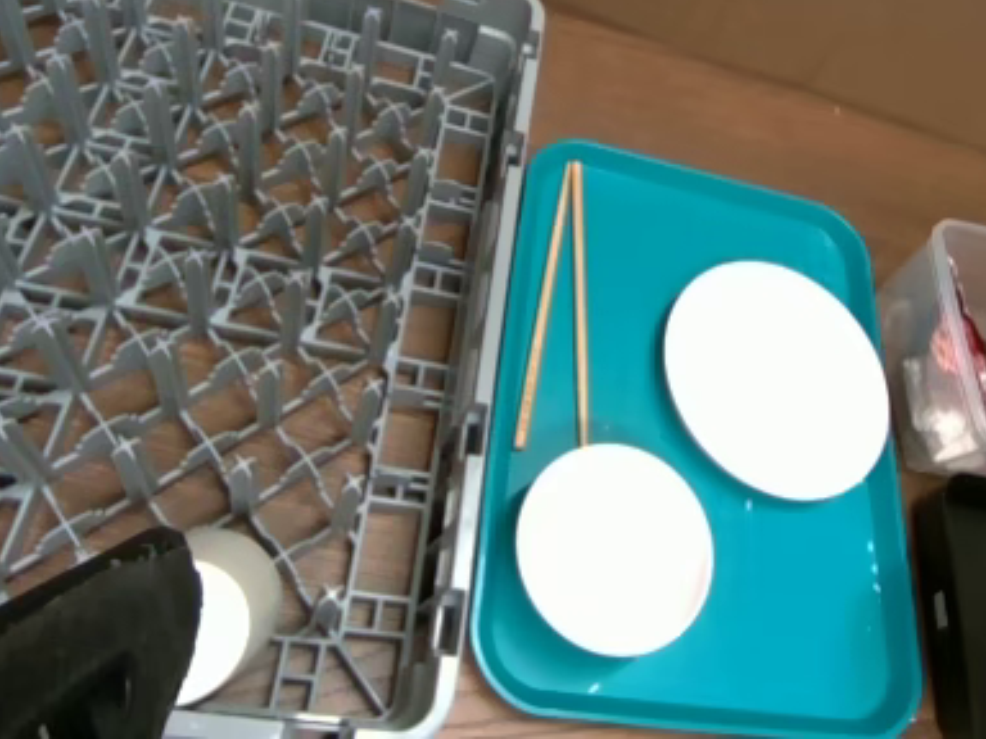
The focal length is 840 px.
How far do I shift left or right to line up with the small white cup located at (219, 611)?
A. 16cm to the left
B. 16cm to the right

A

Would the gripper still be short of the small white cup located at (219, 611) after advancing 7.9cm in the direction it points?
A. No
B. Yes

B

